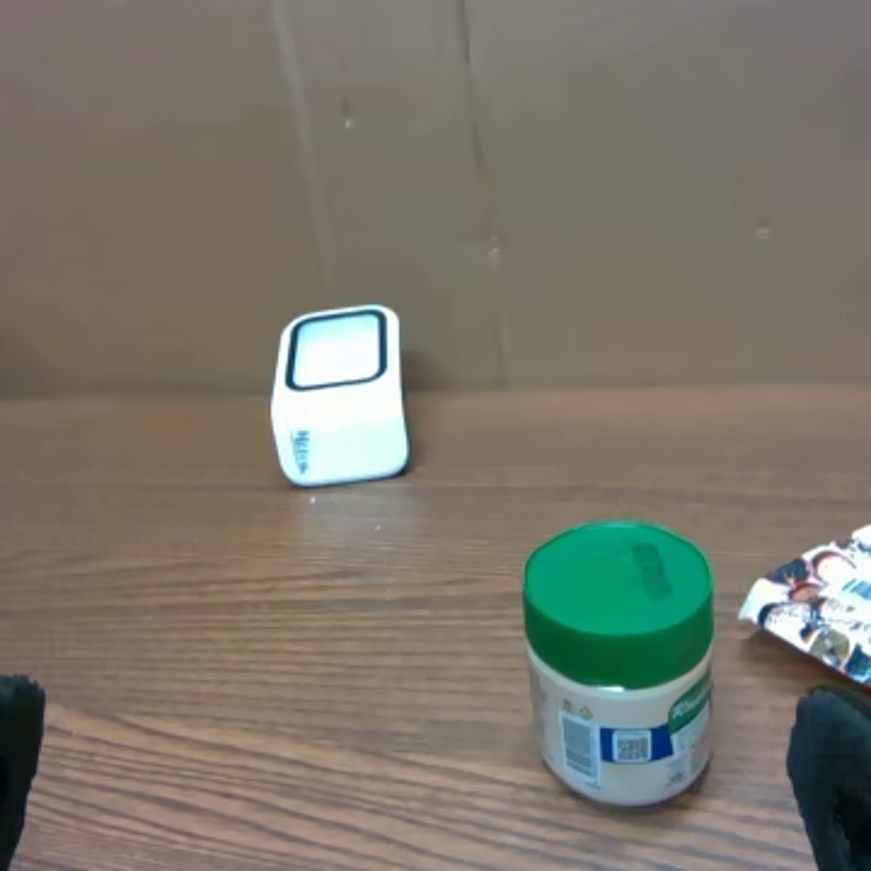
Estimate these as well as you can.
How far apart are the jaw tips and the jar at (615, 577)? Round it. Answer in a sentence. Answer: The jar is located 8 in from the end effector's fingertips.
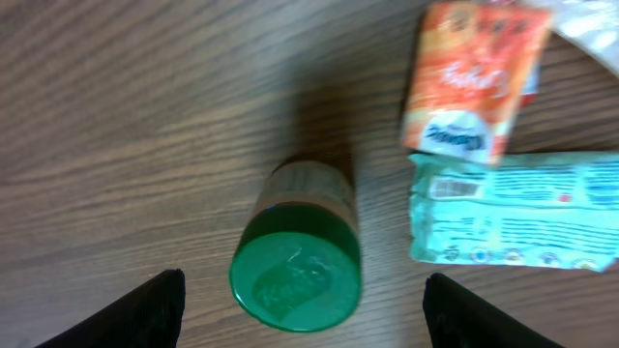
How far apart are the jaw tips and the orange pack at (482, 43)? Round it. Answer in a sentence. Answer: The orange pack is located 5 in from the end effector's fingertips.
